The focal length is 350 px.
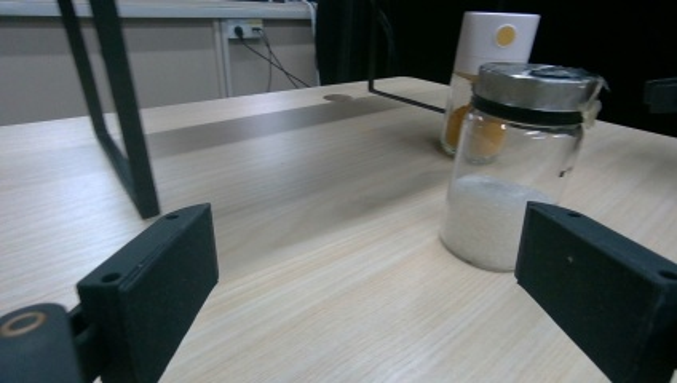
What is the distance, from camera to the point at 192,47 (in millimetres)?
1392

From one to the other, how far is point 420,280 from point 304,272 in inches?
2.87

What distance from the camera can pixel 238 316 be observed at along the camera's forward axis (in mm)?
184

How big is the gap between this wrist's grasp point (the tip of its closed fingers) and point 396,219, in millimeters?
170

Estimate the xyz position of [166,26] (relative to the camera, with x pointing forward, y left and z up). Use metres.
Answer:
(1.302, 0.644, 0.627)

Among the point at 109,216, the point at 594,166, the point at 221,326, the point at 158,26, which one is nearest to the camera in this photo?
the point at 221,326

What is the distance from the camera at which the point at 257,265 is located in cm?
22.1

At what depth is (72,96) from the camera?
121.5cm

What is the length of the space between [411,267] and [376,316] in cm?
5.0

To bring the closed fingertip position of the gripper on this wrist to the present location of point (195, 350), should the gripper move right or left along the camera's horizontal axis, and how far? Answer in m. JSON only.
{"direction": "left", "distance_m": 0.079}

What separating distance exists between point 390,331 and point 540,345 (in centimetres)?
7.7

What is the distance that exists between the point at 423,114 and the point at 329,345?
479 mm

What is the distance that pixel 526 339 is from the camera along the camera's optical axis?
7.09 inches

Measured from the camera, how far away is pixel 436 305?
0.650 ft

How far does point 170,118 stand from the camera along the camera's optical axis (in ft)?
1.553

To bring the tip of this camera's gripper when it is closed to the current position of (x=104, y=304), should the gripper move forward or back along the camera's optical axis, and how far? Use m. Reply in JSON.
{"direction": "back", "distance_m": 0.054}

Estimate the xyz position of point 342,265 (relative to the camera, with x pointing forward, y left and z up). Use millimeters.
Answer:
(224, -4, -48)

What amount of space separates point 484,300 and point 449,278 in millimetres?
24

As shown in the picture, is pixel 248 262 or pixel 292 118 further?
pixel 292 118

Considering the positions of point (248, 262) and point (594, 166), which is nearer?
point (248, 262)

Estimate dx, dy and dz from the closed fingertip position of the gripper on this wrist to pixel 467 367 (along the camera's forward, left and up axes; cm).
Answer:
(5.2, -5.2, -7.8)

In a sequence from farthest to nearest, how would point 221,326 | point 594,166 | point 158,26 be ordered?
point 158,26, point 594,166, point 221,326

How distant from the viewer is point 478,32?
0.341 metres

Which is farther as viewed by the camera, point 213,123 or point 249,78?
point 249,78

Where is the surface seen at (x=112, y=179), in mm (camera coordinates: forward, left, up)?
(322, 210, 11)

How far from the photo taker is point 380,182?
33.4cm

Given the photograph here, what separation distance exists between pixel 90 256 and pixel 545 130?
292mm
